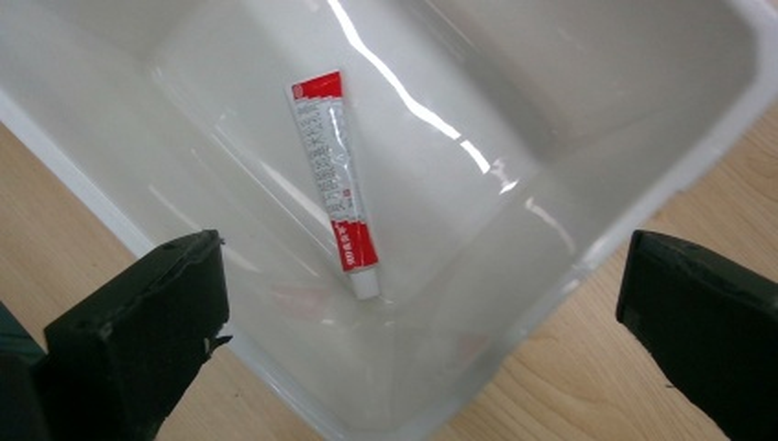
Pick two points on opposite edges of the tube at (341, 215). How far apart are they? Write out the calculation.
True span: about 13.4 cm
Endpoints: (313, 77), (358, 297)
Span in the image = sqrt((358 - 313)^2 + (297 - 77)^2) = 225 px
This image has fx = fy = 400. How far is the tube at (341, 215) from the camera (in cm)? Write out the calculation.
Distance from the camera = focal length * true span / span in the image = 400 * 13.4 / 225 = 23.8 cm
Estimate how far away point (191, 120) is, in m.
0.244
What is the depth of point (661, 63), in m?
0.149
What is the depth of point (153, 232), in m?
0.129
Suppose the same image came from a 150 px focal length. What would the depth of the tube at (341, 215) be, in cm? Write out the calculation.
Distance from the camera = focal length * true span / span in the image = 150 * 13.4 / 225 = 8.9 cm
